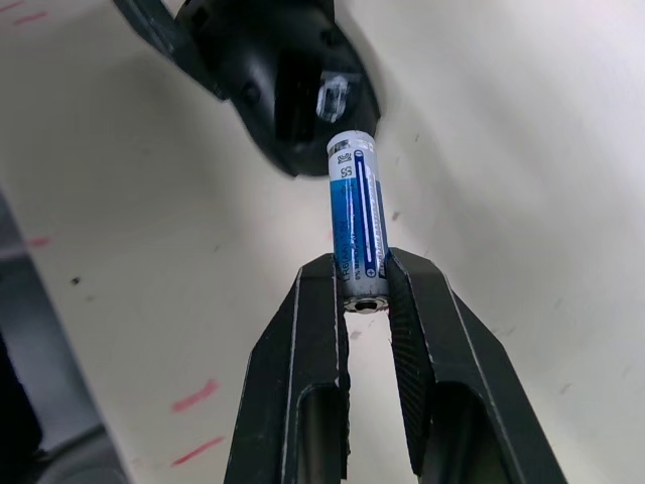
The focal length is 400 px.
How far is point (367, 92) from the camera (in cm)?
17.5
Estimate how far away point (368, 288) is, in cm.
8.9
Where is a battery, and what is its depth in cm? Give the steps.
Position in the image: (354, 212)
Edge pixels: (332, 217), (383, 213)
Span in the image = sqrt((383 - 332)^2 + (217 - 213)^2) = 51 px
True span ≈ 1.3 cm
Distance from the camera = focal length * true span / span in the image = 400 * 1.3 / 51 = 10.2 cm
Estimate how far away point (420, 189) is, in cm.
18.4
